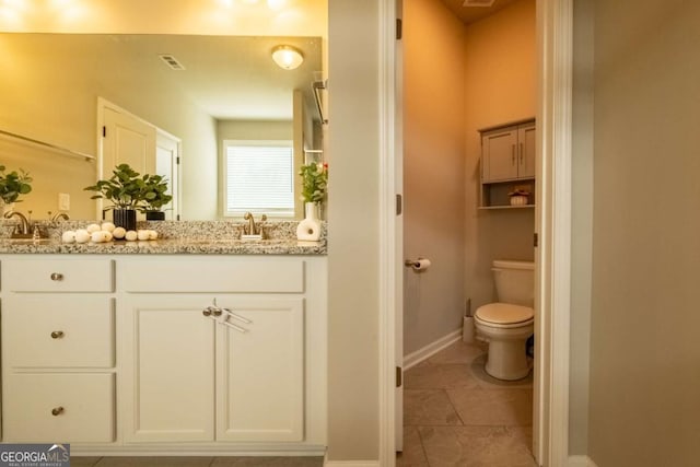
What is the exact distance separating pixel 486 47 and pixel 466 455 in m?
3.01

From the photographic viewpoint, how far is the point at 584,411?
1.21 m

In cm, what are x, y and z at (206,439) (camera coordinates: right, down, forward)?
(-60, 86, 126)

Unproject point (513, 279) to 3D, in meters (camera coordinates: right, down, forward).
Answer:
(1.30, 0.36, 2.37)

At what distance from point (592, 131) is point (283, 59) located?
1585mm

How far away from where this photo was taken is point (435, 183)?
246 centimetres

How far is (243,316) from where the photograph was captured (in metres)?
1.23

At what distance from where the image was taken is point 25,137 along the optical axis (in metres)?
1.72

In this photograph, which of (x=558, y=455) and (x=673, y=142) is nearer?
(x=673, y=142)

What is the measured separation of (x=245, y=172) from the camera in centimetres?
178

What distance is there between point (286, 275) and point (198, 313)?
1.30ft

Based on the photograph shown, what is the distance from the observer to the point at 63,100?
1738 millimetres

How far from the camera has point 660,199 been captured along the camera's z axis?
91 cm

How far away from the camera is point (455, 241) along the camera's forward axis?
2.66m

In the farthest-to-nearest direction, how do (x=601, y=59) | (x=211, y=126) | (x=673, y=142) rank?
(x=211, y=126) → (x=601, y=59) → (x=673, y=142)

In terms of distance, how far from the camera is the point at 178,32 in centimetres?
173

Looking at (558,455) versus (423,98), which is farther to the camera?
(423,98)

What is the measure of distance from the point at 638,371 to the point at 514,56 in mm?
2468

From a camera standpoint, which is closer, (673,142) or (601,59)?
(673,142)

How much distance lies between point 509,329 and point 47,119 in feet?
10.0

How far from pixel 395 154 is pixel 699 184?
872 mm

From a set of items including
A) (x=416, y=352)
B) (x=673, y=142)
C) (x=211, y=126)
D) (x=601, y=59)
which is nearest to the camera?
(x=673, y=142)

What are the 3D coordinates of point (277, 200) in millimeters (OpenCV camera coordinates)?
(-430, -194, 1771)
